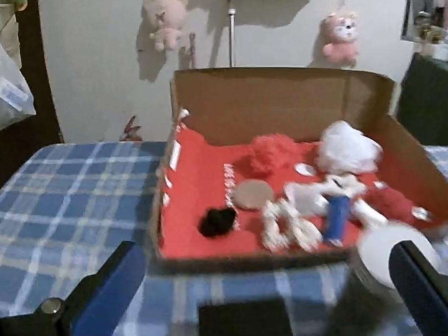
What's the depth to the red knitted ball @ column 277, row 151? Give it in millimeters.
424mm
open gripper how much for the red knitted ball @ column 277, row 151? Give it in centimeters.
7.4cm
